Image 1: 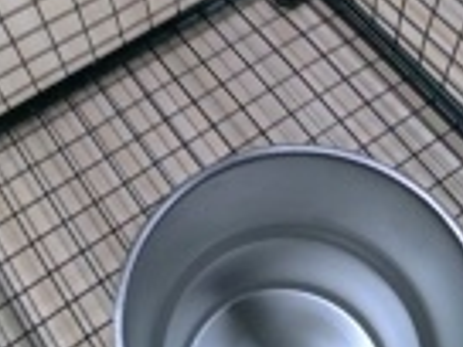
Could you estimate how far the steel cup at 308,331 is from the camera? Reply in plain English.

The depth of the steel cup at 308,331 is 9.3 inches.

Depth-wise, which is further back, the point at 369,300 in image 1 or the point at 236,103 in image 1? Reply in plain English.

Measured from the camera, the farther of the point at 369,300 in image 1 and the point at 236,103 in image 1 is the point at 236,103 in image 1.

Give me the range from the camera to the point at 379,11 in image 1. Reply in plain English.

The camera is separated from the point at 379,11 in image 1 by 11.6 inches.

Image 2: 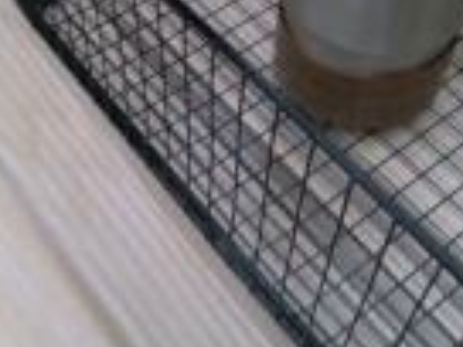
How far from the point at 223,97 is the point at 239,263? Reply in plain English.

The vector from the point at 239,263 to the point at 223,97 has a length of 3.1 inches.

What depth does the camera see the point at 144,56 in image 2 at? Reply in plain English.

The depth of the point at 144,56 in image 2 is 12.7 inches.

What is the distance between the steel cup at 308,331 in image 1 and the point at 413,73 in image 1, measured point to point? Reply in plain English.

Measured point to point, the steel cup at 308,331 in image 1 and the point at 413,73 in image 1 are 4.3 inches apart.

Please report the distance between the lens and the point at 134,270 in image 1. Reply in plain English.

The range from the camera to the point at 134,270 in image 1 is 6.3 inches.

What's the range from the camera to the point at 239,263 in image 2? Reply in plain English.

Measured from the camera, the point at 239,263 in image 2 is 10.4 inches away.

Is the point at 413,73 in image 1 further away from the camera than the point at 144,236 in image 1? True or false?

True

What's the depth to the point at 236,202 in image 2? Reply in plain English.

Looking through the camera, the point at 236,202 in image 2 is about 10.9 inches away.

